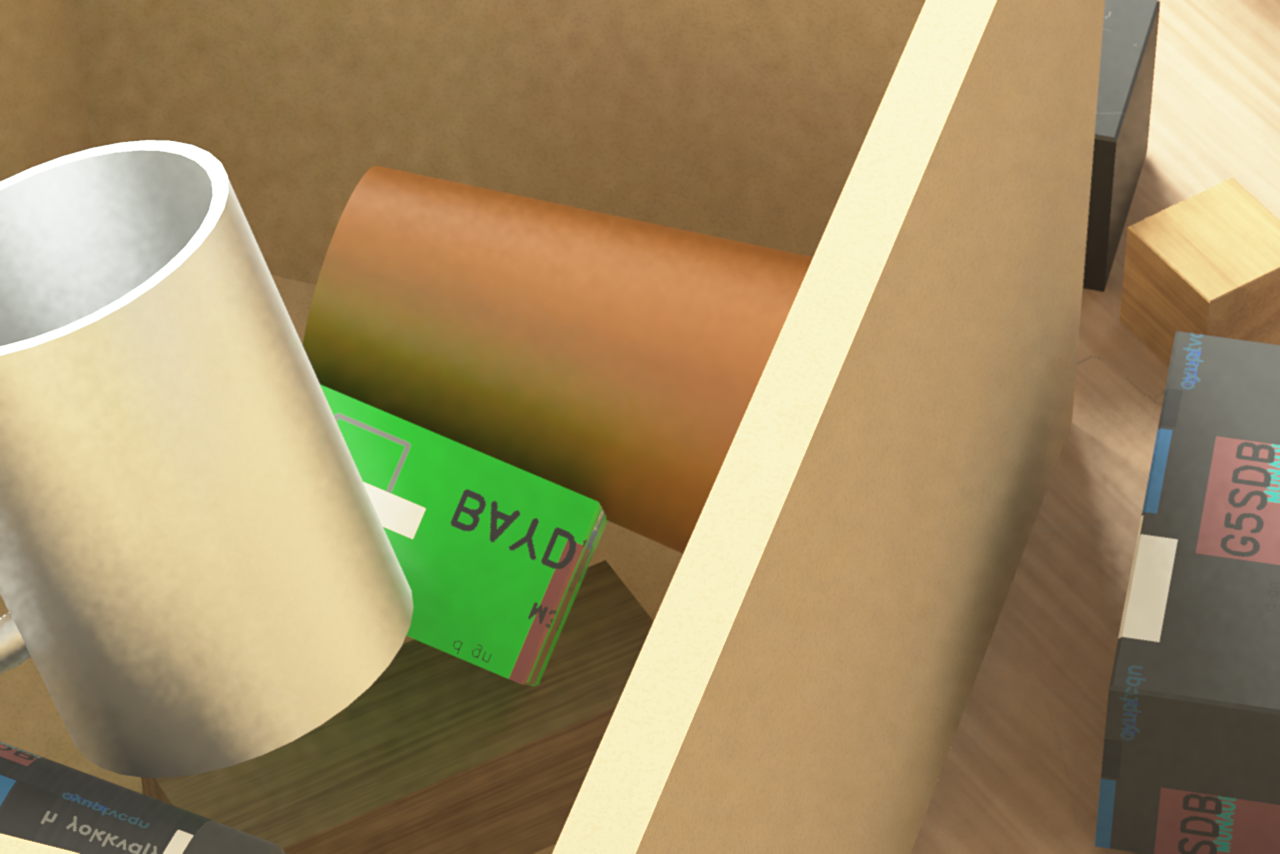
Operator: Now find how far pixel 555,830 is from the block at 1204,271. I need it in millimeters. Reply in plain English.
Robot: That's roughly 219 millimeters.
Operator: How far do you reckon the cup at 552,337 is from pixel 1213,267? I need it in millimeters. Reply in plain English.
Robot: approx 212 millimeters
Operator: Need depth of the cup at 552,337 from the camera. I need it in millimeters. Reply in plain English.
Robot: Maybe 1105 millimeters.
